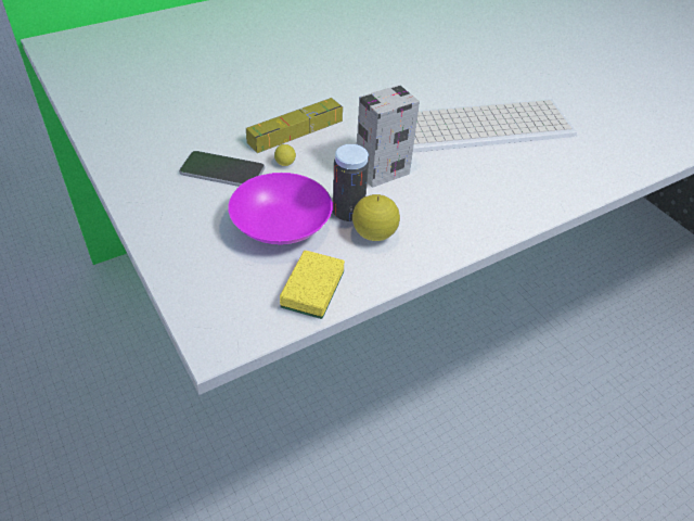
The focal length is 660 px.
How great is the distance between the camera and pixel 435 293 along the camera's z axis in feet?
7.032

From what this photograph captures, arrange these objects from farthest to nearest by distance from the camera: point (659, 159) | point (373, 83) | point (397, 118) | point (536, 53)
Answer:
point (536, 53) → point (373, 83) → point (659, 159) → point (397, 118)

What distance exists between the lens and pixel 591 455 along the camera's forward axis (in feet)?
5.787

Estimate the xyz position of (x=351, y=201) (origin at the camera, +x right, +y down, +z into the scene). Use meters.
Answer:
(0.009, -0.104, 1.157)

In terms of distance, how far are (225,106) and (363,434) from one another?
3.041 feet

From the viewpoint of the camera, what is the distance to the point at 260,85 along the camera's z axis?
150.6 centimetres

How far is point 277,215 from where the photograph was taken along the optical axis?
3.925ft

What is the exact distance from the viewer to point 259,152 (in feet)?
4.361

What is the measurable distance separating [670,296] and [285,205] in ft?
5.039

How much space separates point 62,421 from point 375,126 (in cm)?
121.4

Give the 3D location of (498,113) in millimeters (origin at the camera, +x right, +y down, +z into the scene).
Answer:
(328, -319, 1433)

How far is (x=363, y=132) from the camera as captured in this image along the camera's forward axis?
1218 mm

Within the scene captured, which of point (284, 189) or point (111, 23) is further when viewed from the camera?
point (111, 23)

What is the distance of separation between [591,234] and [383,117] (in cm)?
146.6

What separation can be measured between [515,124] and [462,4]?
0.601 metres

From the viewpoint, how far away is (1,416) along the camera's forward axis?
1.776 m

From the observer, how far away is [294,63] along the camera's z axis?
1.579 metres

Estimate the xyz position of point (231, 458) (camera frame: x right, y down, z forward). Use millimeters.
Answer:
(-300, 515, 1717)

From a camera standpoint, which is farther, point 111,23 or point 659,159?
point 111,23

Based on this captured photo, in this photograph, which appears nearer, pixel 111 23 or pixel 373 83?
pixel 373 83

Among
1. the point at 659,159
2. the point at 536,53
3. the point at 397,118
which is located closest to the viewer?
the point at 397,118

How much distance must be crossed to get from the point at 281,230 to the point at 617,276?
4.865ft

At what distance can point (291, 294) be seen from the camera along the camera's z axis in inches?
40.71
